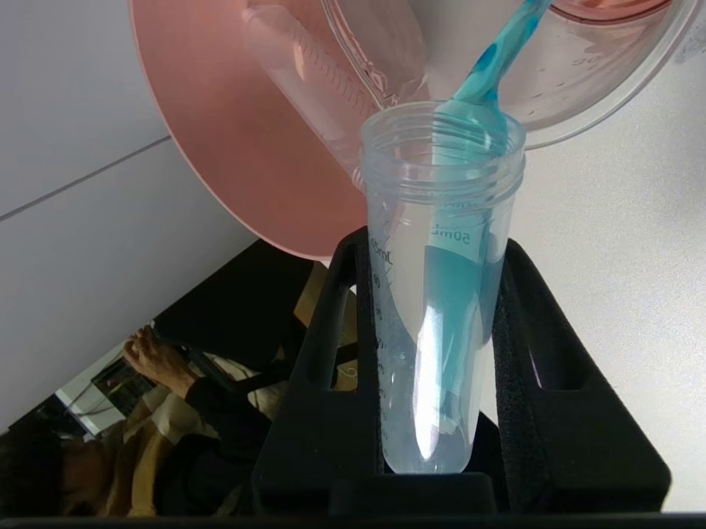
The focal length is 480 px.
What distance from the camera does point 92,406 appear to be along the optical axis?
2199mm

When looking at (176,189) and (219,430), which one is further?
(219,430)

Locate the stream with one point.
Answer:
[505,51]

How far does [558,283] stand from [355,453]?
0.694 ft

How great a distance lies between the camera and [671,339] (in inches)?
8.79

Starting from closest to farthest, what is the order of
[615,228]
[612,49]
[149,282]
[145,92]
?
[612,49] → [615,228] → [145,92] → [149,282]

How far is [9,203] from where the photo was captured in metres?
0.328

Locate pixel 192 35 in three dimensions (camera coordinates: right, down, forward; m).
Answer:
(-0.078, -0.112, 0.236)

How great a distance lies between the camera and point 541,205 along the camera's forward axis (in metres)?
0.228

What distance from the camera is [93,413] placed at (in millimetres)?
2184

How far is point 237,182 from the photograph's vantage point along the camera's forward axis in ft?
0.872

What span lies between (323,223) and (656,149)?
154 millimetres

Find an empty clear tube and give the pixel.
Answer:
(300,81)

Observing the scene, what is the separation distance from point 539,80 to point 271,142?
148 millimetres

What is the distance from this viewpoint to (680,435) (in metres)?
0.254

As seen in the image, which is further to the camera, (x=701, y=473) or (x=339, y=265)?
(x=701, y=473)

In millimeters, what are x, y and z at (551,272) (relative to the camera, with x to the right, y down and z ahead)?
(107, 4, 248)

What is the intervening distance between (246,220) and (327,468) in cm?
20.6

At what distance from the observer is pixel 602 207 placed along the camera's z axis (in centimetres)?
20.8
